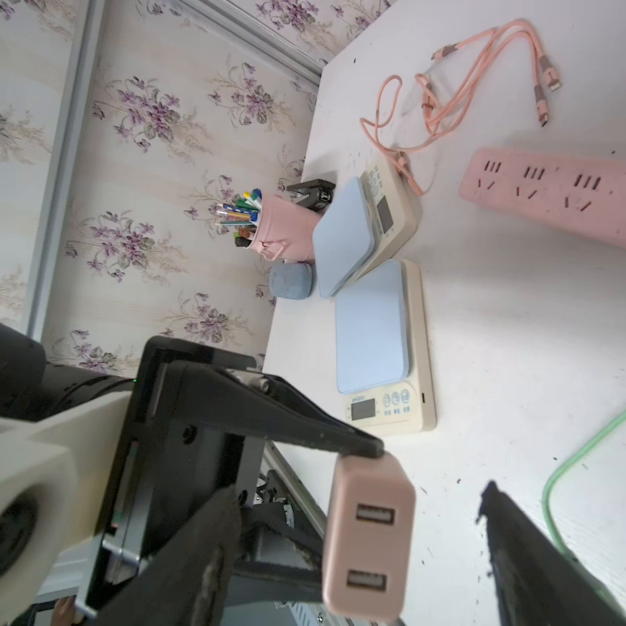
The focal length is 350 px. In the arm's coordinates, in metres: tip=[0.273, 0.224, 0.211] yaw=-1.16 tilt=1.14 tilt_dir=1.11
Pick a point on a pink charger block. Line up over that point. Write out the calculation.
Pink charger block: pixel (367, 542)
Spot straight below the gripper: (417, 502)
Offset right in the picture ≈ -0.011 m
Offset up in the picture ≈ -0.011 m
Picture right, in the arm's axes = (cos(yaw), sin(yaw)) = (cos(-1.16), sin(-1.16)) = (0.399, -0.917)
Picture up, in the arm's axes = (-sin(yaw), cos(yaw)) = (0.917, 0.399)
Move = offset right × picture right + offset up × picture up = -0.011 × (0.399, -0.917) + (-0.011) × (0.917, 0.399) = (-0.014, 0.006) m
Goal = tip + move = (0.273, 0.224) + (-0.014, 0.006) = (0.259, 0.230) m
Distance to move = √((-0.014)² + 0.006²) = 0.015 m
Lined up already (within 0.02 m)? 0.015 < 0.02, so yes
